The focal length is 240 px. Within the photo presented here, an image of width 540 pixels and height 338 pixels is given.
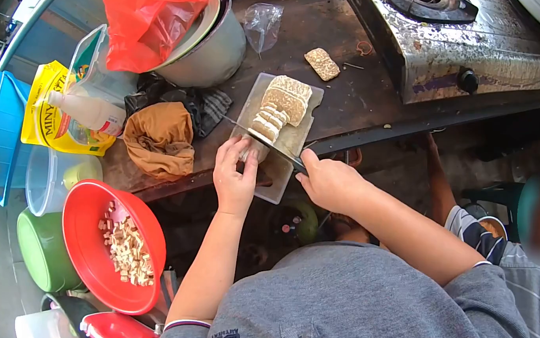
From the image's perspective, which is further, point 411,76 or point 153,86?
point 153,86

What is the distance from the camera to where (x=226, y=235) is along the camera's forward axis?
1.200ft

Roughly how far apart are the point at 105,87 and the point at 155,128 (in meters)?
0.19

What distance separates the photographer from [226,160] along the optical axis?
38.8 cm

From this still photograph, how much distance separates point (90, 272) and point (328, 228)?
1.07 metres

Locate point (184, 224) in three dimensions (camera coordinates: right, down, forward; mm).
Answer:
(-426, 270, 1126)

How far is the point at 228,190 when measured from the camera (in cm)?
38.2

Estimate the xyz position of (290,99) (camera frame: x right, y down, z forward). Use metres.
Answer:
(0.038, -0.127, 0.429)

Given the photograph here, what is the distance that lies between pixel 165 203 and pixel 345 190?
3.076 ft

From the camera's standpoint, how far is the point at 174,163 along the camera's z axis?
45.0cm

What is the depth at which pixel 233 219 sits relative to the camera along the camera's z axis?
37.7 cm

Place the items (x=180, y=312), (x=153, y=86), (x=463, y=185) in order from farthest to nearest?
(x=463, y=185), (x=153, y=86), (x=180, y=312)

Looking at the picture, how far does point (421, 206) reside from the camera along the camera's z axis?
112.0cm

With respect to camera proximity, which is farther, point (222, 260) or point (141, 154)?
point (141, 154)

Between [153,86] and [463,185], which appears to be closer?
[153,86]

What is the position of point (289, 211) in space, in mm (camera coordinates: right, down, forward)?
(85, 190, 1067)

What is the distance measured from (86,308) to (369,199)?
0.81 metres

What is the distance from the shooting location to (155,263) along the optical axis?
1.329 feet

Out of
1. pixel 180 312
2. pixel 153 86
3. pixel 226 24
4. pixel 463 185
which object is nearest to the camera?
pixel 180 312

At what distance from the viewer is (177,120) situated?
1.441ft

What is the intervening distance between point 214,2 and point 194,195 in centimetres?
94.9

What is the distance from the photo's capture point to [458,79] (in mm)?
318

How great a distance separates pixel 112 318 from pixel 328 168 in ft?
1.94
